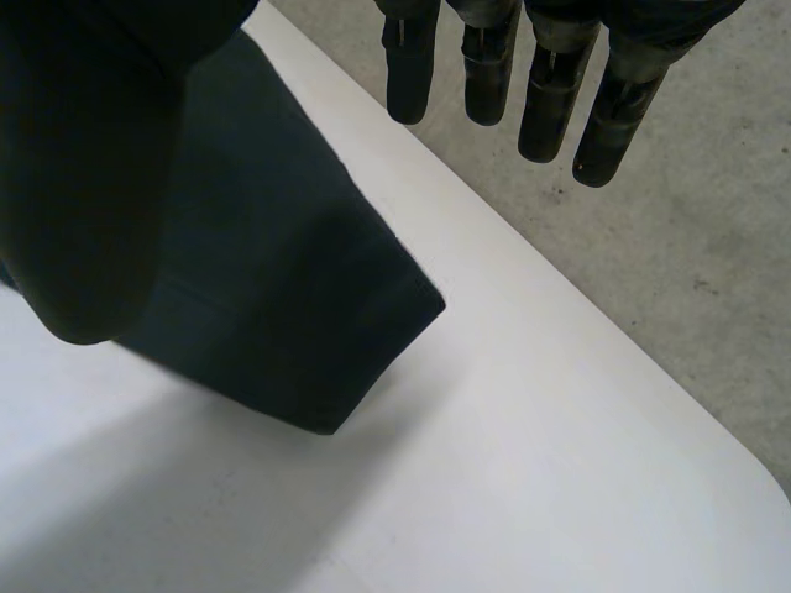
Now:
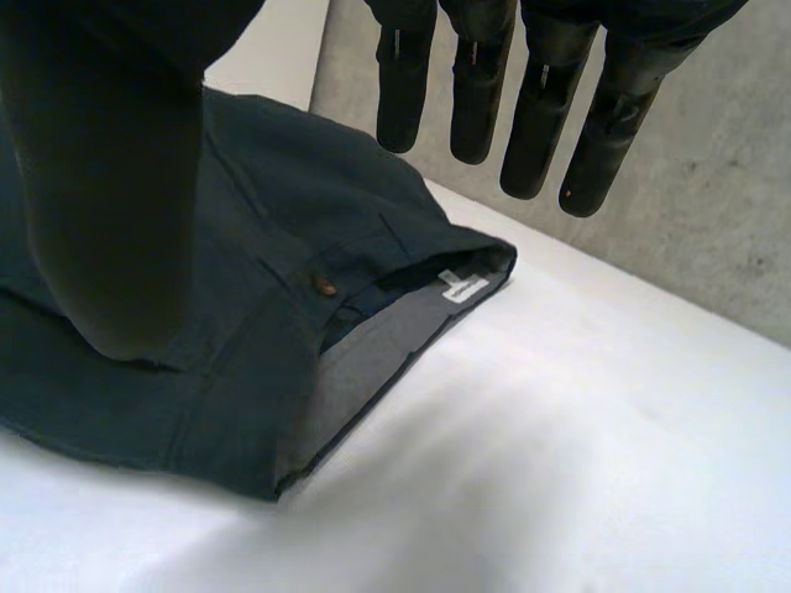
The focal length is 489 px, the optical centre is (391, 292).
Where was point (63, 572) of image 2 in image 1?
out of view
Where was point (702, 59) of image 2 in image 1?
out of view
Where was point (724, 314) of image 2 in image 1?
[522, 231]
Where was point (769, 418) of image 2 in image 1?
[498, 307]
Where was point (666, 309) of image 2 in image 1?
[473, 213]
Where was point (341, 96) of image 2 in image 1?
out of view
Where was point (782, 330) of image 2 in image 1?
[559, 254]
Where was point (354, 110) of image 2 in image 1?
out of view
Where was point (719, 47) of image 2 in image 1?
out of view
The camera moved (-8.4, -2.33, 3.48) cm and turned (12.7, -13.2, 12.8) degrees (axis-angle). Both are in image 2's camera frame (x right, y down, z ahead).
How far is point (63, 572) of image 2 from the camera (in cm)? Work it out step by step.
In image 1: out of view, so can't triangulate
Estimated depth ≈ 15.5 cm
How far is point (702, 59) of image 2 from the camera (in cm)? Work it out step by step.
In image 1: out of view, so can't triangulate
Estimated depth ≈ 56.4 cm
